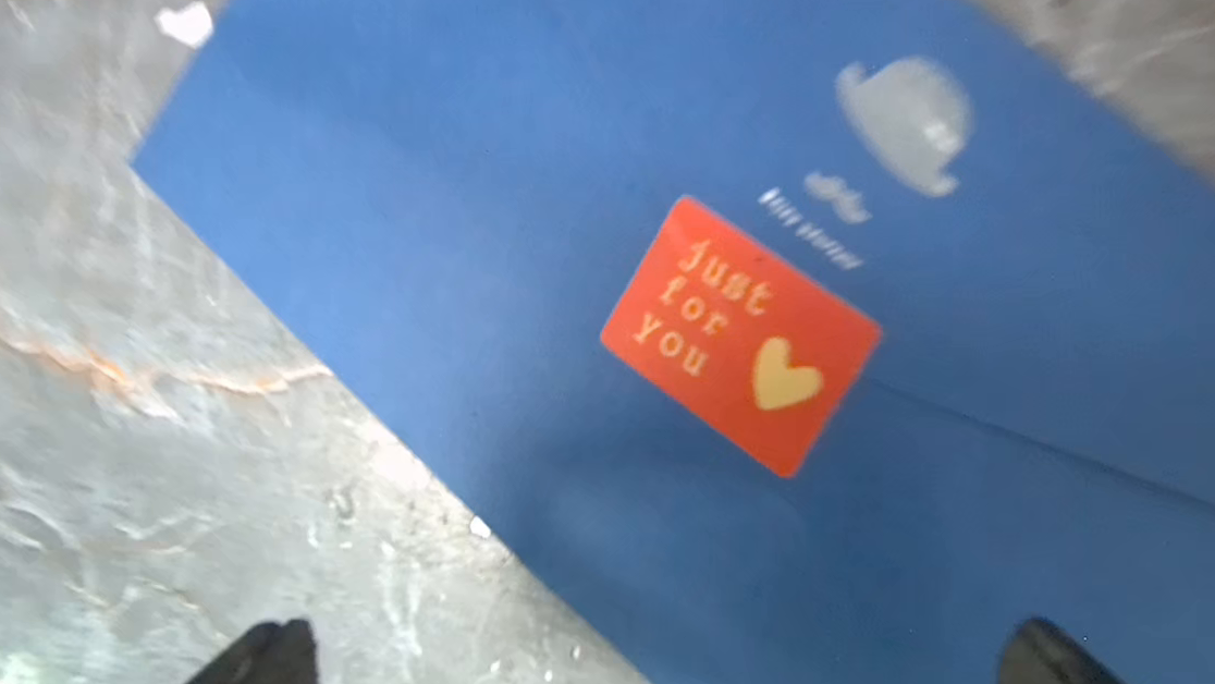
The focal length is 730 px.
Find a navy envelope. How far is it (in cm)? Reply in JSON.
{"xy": [590, 66], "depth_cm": 12.5}
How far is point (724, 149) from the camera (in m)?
0.120
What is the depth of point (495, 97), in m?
0.128
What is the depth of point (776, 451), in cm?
11.9
